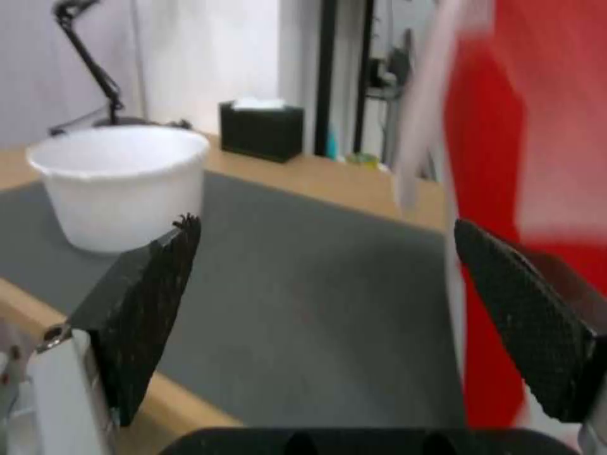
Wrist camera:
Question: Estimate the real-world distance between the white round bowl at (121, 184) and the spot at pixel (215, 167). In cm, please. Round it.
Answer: It's about 37 centimeters.

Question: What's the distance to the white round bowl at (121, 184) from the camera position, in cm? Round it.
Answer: Estimated at 38 centimeters.

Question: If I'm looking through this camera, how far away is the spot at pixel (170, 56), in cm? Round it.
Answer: 99 centimeters, roughly.

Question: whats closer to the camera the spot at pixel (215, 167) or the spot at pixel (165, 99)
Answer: The spot at pixel (215, 167) is in front.

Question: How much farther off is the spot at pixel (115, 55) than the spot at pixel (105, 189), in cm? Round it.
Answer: 64 centimeters farther.

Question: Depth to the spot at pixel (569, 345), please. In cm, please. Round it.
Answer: Maybe 7 centimeters.

